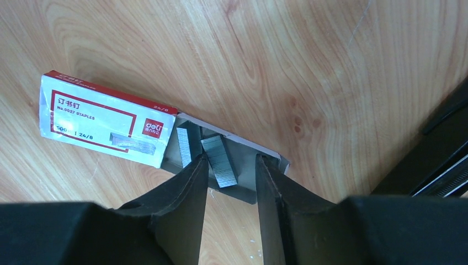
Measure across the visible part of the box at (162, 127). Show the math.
Actual span ≈ 3.9 cm
Endpoints: (151, 165), (170, 106)
Span in the image = √((170 - 151)² + (165 - 106)²) = 62 px
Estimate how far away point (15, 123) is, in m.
0.16
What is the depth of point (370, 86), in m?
0.13
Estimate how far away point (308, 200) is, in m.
0.07
